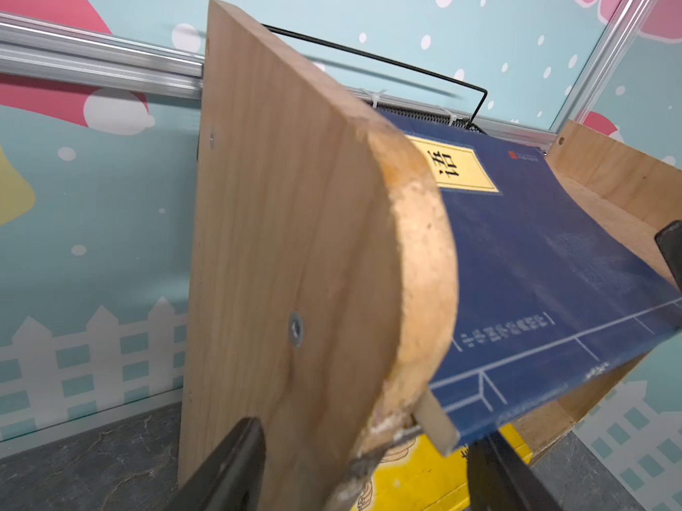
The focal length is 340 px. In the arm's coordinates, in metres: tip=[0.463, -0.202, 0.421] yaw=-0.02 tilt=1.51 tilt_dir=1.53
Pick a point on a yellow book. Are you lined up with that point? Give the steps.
Yellow book: pixel (416, 492)
Spot straight below the gripper: (360, 441)
Error right in the image ≈ 0.081 m
Error up in the image ≈ 0.062 m (measured parallel to the ground, though from here the point appears below the landing spot)
Image right, in the arm's axes = (cos(yaw), sin(yaw)) = (cos(-0.02), sin(-0.02)) = (1.000, -0.020)
Image up, in the arm's axes = (-sin(yaw), cos(yaw)) = (0.020, 1.000)
Move = error right × image right + error up × image up = 0.081 × (1.000, -0.020) + 0.062 × (0.020, 1.000) = (0.082, 0.060) m
New position = tip + move = (0.463, -0.202) + (0.082, 0.060) = (0.545, -0.142) m
Distance to move = √(0.082² + 0.060²) = 0.102 m
Lined up (within 0.02 m)? 0.102 ≥ 0.02, so no
